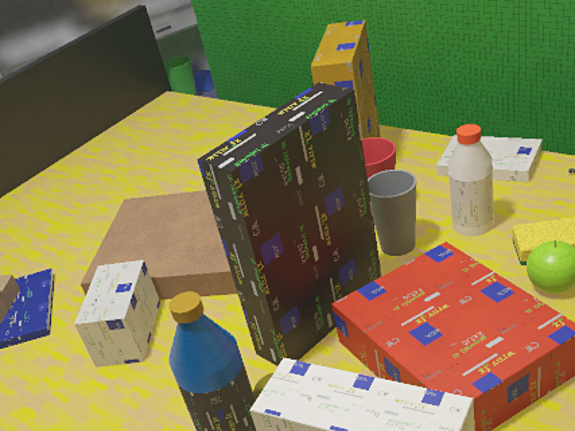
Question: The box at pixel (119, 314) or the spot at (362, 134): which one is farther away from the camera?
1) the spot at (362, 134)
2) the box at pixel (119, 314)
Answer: 1

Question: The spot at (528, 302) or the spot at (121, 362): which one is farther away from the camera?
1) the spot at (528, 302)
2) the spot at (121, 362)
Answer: 2

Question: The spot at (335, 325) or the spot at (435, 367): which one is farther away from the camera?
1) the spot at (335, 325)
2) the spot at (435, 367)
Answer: 1

